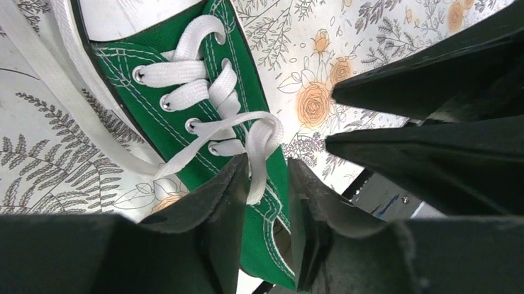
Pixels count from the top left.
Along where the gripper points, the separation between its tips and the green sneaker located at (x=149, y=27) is 4.4cm.
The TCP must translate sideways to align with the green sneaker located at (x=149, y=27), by 5.4cm to the left.
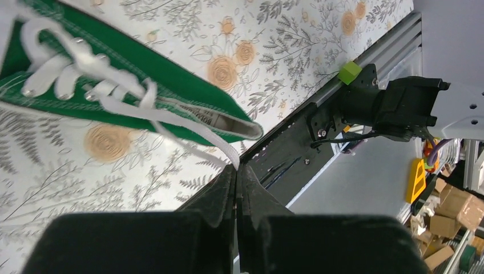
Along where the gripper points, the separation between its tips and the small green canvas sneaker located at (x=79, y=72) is 6.7cm.
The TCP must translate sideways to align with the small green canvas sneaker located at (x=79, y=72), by 11.5cm to the left.
